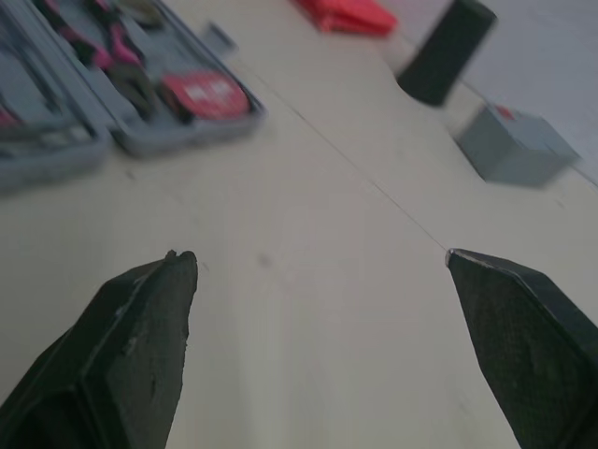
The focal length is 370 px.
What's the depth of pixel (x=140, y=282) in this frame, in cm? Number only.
7.1
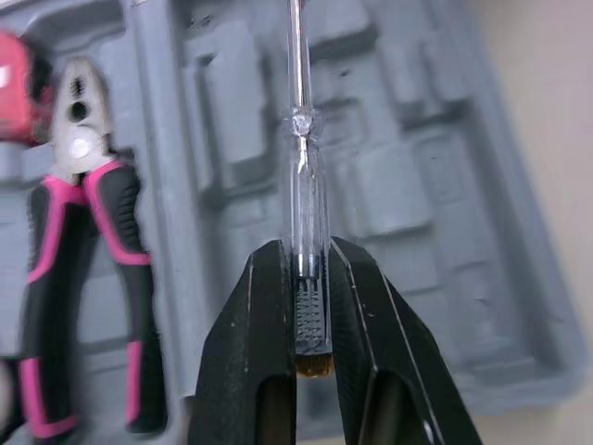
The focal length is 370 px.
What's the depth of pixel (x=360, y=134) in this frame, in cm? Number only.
13.4
